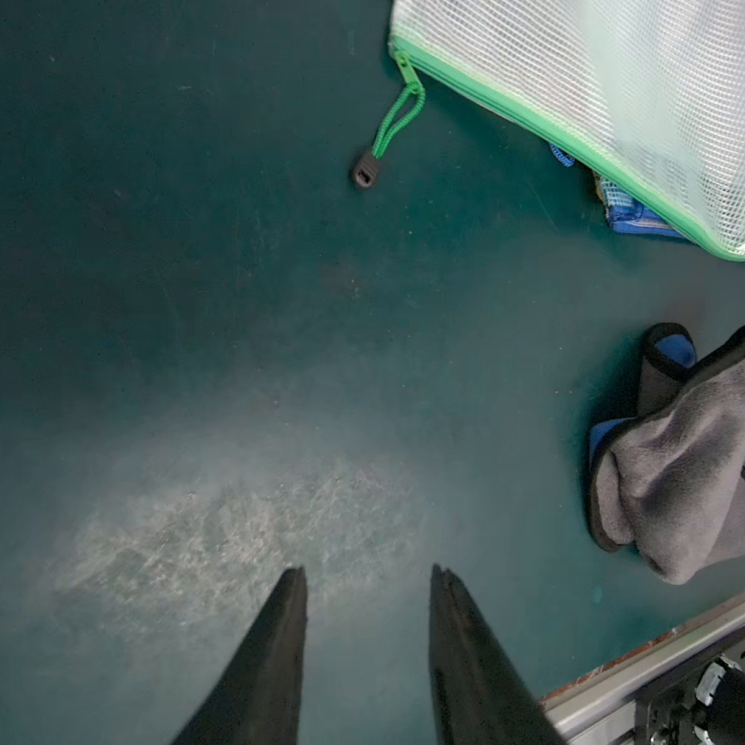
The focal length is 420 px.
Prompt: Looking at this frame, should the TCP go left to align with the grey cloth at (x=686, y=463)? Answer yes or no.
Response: no

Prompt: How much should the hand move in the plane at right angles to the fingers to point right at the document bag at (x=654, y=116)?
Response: right by 17.6 centimetres, then up by 10.1 centimetres

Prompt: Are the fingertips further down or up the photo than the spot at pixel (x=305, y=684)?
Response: up

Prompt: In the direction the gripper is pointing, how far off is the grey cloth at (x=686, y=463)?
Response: roughly 16.2 centimetres

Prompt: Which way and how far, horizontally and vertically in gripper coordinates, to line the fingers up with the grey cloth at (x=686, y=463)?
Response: right by 21.2 centimetres, then down by 9.6 centimetres

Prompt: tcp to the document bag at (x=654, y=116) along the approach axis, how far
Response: roughly 23.8 centimetres

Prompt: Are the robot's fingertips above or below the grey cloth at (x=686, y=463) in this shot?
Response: below

